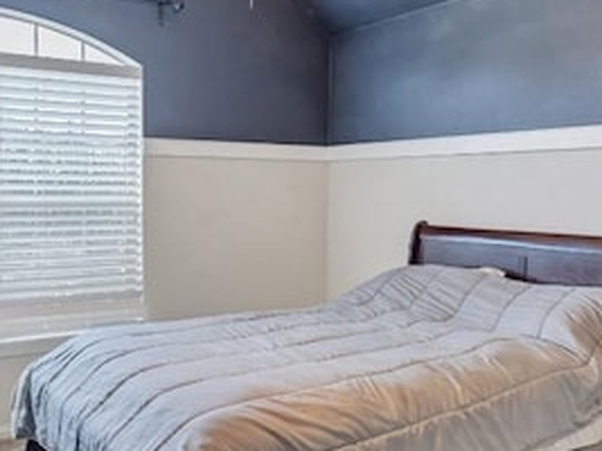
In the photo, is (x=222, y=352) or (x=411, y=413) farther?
(x=222, y=352)

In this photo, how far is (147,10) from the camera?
14.9 ft

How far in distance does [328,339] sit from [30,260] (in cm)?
209

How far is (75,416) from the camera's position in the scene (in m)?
2.47

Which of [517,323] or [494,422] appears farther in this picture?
[517,323]

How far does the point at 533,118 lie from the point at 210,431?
2611 millimetres

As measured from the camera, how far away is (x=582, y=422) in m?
2.65

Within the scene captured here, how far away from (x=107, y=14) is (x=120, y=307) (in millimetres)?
1767

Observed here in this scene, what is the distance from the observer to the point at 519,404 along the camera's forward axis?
2.47 m

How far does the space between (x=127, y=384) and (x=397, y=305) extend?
160 centimetres

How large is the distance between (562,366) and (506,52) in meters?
2.00

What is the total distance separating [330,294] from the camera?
5.34 metres

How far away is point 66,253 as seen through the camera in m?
4.33

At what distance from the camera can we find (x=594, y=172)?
3.44m

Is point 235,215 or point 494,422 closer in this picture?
point 494,422

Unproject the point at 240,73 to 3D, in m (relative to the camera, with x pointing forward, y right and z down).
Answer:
(4.90, -0.40, -1.03)

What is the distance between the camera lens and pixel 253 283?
503cm

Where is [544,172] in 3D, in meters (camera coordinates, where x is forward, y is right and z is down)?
(3.70, 1.26, -0.28)

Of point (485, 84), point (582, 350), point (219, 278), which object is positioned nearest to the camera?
point (582, 350)

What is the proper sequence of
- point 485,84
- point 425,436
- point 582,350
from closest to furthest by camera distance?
1. point 425,436
2. point 582,350
3. point 485,84

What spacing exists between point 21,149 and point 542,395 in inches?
122

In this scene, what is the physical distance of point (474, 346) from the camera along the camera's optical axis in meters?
2.74

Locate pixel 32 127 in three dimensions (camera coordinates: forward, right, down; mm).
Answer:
(4203, -1512, -561)
